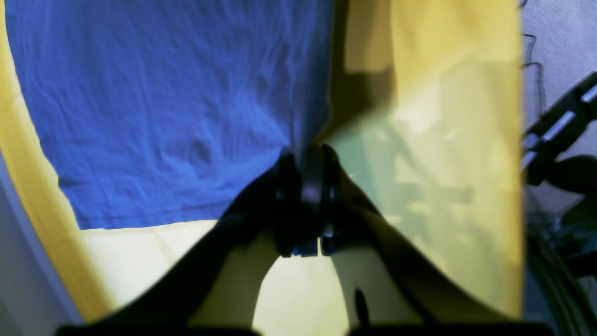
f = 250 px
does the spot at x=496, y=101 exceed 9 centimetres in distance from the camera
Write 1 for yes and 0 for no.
1
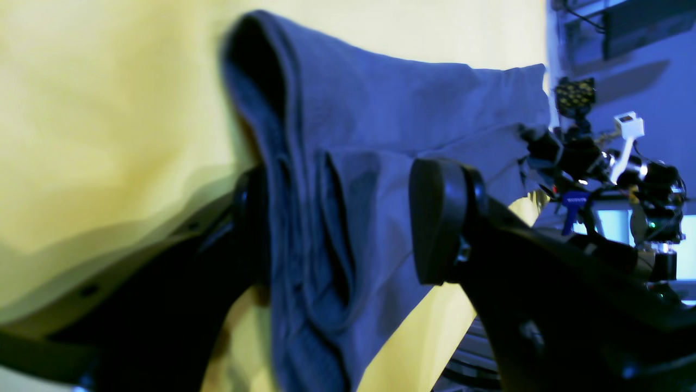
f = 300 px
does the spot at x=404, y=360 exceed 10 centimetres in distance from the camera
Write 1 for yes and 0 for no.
1
